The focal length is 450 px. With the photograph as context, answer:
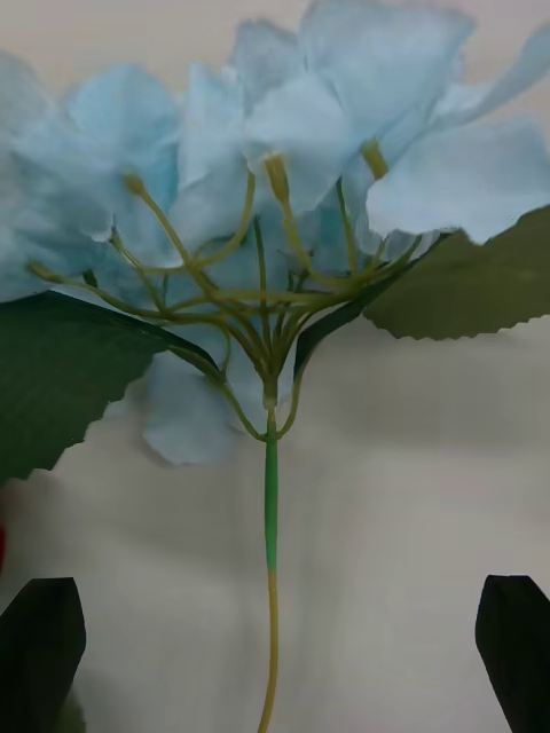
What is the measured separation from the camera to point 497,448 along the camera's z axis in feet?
0.533

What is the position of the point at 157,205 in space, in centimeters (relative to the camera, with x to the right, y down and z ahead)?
(-2.8, -4.1, 11.3)

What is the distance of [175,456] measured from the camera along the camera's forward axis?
184mm

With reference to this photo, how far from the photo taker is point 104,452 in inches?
7.49

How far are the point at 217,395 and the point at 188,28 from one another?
0.173m

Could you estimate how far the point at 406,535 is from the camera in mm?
165

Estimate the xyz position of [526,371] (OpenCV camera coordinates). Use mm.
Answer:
(94, 1, 164)

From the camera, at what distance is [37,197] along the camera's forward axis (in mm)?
113

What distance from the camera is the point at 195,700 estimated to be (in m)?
0.172

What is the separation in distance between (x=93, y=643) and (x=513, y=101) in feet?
0.903

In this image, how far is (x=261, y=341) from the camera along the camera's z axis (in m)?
0.137

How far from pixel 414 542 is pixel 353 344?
0.077m

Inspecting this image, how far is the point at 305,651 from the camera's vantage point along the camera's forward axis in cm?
16.6

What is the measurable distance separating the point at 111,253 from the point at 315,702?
0.171m

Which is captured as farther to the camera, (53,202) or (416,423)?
(416,423)

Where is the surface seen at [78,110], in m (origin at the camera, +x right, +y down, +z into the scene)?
(-0.047, -0.064, 0.111)

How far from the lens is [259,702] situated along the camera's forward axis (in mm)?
167

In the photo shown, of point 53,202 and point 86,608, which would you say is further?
point 86,608

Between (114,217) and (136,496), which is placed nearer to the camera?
(114,217)

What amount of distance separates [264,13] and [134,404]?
18.5 cm
